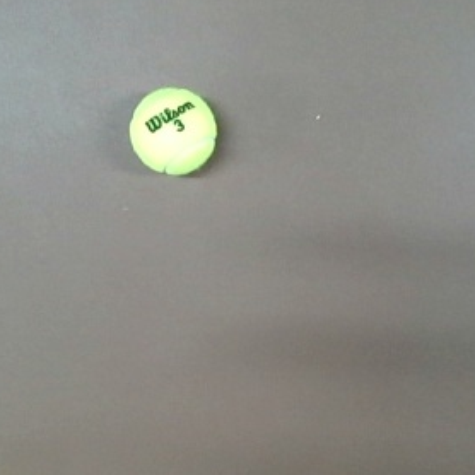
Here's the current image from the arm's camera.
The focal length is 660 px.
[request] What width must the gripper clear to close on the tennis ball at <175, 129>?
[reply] 6.6 centimeters
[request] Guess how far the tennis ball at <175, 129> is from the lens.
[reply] 50.5 centimeters
